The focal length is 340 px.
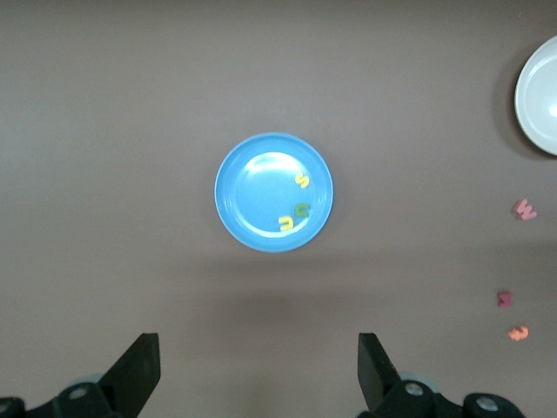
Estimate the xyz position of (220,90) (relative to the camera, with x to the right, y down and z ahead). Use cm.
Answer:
(-10.2, -20.7, 56.9)

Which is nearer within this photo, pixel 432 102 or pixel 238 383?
pixel 432 102

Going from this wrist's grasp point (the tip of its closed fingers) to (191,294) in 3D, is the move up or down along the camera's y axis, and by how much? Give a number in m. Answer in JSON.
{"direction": "down", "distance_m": 0.085}

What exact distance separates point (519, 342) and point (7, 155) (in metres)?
0.970

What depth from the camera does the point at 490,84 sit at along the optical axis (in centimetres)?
56.1

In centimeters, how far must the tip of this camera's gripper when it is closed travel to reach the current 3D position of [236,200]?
42.8

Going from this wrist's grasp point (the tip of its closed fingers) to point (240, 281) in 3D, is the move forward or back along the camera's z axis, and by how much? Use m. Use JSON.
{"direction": "forward", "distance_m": 0.437}

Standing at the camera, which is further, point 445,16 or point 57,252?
point 57,252

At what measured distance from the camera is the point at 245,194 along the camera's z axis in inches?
22.78

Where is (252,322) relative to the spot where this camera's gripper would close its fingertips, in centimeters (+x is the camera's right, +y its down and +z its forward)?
(-4.1, 13.6, 44.4)

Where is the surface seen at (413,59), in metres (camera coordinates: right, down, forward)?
(0.221, -0.255, 0.558)

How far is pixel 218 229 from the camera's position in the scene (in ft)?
1.943

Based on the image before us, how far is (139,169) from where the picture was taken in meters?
0.584

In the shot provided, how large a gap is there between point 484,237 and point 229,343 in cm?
49.2

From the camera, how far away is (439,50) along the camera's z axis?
1.824 feet

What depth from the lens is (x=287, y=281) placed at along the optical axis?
59.9cm

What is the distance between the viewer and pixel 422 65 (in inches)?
22.00

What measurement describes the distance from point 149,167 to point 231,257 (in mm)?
211

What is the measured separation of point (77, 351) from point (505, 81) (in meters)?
0.892

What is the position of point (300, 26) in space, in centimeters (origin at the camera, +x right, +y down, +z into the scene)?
(3.2, -30.9, 55.6)

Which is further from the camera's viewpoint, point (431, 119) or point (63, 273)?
point (63, 273)

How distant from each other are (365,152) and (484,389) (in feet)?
1.597

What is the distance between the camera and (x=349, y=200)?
0.584 metres

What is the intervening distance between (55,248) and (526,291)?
0.847 m

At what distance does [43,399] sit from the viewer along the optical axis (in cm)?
63.0
